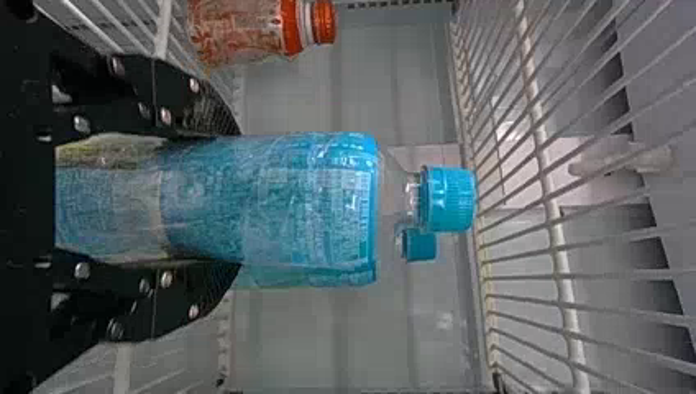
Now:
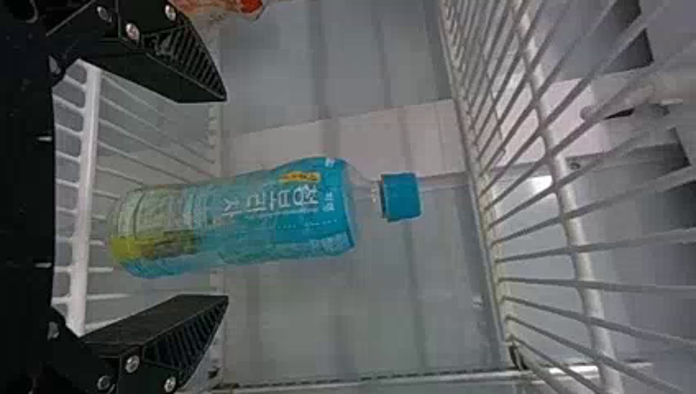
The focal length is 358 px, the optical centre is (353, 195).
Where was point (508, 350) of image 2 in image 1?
[490, 375]
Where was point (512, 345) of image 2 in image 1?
[495, 372]
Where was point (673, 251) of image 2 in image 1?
[636, 297]
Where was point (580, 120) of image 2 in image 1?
[572, 175]
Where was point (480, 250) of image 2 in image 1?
[471, 282]
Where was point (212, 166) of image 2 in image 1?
hidden
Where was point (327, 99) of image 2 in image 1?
[342, 128]
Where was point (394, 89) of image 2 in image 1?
[405, 126]
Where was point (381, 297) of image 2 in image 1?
[379, 318]
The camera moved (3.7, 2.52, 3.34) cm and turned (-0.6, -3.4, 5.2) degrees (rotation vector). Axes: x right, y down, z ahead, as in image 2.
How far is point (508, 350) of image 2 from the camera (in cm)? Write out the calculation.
In image 1: (490, 375)
Lens distortion: small
Corrected for the turn = (490, 375) rotated by (0.6, 3.4, -5.2) degrees = (530, 361)
Disparity in x = 530 - 508 = 22 px
Pixels from centre = 530 - 353 = 177 px
Depth = (focal length · move right - pixels from centre · move ahead) / disparity = (358 · 3.7 - 177 · 3.34) / 22 = (1324.6 - 591.18) / 22 = 733.42 / 22 = 33.3 cm
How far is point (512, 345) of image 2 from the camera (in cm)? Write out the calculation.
In image 1: (495, 372)
Lens distortion: small
Corrected for the turn = (495, 372) rotated by (0.6, 3.4, -5.2) degrees = (535, 357)
Disparity in x = 535 - 512 = 23 px
Pixels from centre = 535 - 353 = 182 px
Depth = (focal length · move right - pixels from centre · move ahead) / disparity = (358 · 3.7 - 182 · 3.34) / 23 = (1324.6 - 607.88) / 23 = 716.72 / 23 = 31.2 cm
